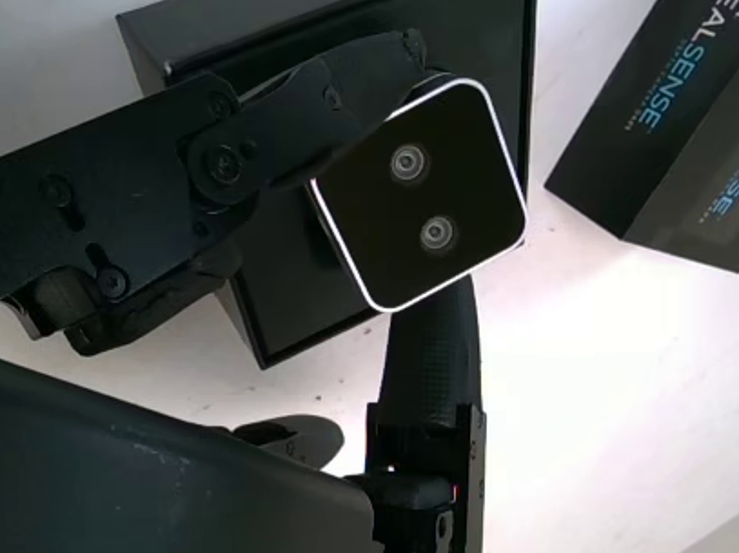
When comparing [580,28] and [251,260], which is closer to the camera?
[251,260]

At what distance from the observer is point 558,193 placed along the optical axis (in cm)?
25.9

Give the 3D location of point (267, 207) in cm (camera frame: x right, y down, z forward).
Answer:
(-2.3, -1.5, 16.1)

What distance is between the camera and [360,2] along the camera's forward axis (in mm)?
144

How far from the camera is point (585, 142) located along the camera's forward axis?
253 millimetres

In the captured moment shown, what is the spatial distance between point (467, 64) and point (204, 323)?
0.110m

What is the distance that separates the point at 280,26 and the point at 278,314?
0.071m

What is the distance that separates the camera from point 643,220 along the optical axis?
23.9cm

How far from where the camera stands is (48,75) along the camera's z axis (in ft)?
0.511

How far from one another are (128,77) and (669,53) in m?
0.168

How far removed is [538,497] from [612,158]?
0.252m

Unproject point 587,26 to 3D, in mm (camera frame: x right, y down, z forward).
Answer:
(68, -78, 232)

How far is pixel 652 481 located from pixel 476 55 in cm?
43.4

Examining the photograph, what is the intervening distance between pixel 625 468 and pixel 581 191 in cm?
28.4

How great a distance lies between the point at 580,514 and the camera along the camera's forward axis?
0.480 m

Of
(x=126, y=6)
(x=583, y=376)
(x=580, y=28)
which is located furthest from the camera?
(x=583, y=376)

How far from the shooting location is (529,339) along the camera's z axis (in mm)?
322

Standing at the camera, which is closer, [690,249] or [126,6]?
[126,6]

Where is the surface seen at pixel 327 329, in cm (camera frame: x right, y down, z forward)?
(-1.1, 1.4, 19.2)

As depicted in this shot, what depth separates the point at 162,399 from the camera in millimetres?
228

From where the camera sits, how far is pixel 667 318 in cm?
37.7

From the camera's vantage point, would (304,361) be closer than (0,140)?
No

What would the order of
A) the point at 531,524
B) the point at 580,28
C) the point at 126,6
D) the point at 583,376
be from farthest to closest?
the point at 531,524
the point at 583,376
the point at 580,28
the point at 126,6
